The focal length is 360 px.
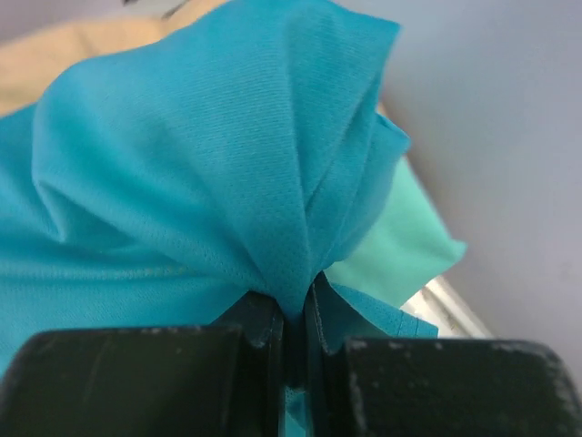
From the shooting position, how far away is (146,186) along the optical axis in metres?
0.108

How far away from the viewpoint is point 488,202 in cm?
21.3

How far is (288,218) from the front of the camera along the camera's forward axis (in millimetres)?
93

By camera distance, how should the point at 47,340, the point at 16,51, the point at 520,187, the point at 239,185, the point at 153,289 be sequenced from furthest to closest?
1. the point at 16,51
2. the point at 520,187
3. the point at 153,289
4. the point at 239,185
5. the point at 47,340

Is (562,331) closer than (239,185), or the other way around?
(239,185)

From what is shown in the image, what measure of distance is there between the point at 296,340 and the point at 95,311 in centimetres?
7.1

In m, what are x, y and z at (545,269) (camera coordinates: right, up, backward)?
(0.149, -0.028, -0.213)

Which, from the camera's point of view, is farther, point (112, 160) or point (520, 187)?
point (520, 187)

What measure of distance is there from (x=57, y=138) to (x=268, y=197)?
77mm

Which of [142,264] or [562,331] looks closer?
[142,264]

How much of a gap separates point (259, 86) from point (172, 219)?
45 mm

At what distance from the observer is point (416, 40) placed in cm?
18.0

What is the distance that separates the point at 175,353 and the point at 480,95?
0.188 meters

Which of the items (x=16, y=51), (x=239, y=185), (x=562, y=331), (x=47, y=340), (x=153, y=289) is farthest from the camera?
(x=562, y=331)

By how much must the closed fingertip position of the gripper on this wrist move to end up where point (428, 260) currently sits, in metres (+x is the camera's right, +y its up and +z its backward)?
(0.075, -0.003, -0.053)

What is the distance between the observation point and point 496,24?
148 millimetres

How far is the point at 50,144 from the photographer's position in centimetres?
11.6

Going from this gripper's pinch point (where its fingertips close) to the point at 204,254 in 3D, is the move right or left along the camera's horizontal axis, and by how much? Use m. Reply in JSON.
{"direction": "left", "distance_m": 0.025}

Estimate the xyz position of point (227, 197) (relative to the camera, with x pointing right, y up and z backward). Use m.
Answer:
(-0.019, 0.007, -0.098)

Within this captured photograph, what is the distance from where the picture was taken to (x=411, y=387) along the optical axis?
0.100ft

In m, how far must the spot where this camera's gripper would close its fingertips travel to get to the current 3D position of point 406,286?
0.082

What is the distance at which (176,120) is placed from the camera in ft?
0.332

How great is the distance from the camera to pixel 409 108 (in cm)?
21.3

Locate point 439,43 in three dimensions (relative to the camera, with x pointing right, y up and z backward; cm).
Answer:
(6.8, 8.8, -17.2)

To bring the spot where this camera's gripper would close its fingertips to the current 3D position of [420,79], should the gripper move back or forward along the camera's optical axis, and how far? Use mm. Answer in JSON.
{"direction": "forward", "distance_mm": 45}

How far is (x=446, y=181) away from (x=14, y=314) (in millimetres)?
227

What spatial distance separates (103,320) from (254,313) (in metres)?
0.061
